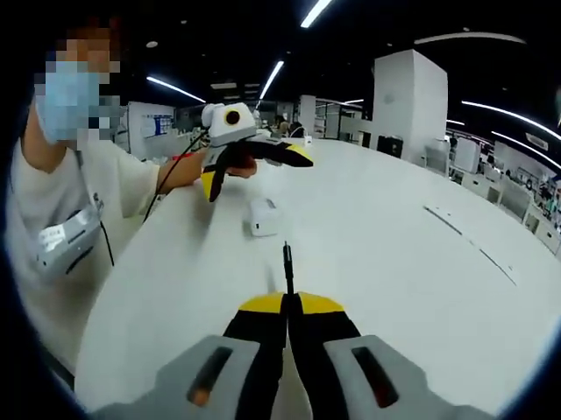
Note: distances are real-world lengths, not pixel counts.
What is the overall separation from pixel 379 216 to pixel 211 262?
27.8cm

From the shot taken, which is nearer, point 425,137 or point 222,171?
point 222,171

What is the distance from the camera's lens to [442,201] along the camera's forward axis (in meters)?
0.396

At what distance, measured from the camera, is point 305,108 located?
18.162 ft

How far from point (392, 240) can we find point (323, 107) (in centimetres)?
656.7

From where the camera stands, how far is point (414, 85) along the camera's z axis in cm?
180.7

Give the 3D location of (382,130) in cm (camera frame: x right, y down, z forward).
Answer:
(164.4, -148.4, 279.2)

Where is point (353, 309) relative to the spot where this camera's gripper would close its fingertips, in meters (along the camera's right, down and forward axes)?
(0.045, 0.030, 0.015)

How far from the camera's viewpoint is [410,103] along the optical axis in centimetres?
200.3

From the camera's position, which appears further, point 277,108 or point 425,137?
point 277,108

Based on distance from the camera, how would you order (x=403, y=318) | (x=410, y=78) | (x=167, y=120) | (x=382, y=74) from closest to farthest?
(x=403, y=318) → (x=410, y=78) → (x=382, y=74) → (x=167, y=120)

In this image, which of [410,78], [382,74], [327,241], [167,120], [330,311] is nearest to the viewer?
[330,311]

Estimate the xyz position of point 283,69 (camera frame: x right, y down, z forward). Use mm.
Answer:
(-191, -3812, 3808)

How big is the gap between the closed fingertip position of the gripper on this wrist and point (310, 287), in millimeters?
44

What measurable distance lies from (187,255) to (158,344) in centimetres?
12.1

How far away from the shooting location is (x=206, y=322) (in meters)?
0.122

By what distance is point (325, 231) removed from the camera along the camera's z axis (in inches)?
10.21

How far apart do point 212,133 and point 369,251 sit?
29.2 cm

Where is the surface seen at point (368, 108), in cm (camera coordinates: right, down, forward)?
(157.7, -214.3, 308.0)

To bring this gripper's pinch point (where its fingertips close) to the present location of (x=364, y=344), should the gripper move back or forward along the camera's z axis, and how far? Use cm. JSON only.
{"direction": "back", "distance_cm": 7.3}

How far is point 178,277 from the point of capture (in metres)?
0.161

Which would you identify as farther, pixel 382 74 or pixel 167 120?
pixel 167 120

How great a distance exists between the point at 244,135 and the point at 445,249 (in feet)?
1.249

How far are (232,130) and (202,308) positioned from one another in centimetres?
25.6

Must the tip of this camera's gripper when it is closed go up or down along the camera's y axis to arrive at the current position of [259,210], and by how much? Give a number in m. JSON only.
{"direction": "up", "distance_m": 0.059}

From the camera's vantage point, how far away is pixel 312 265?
19.6 cm

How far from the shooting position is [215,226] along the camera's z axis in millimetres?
258
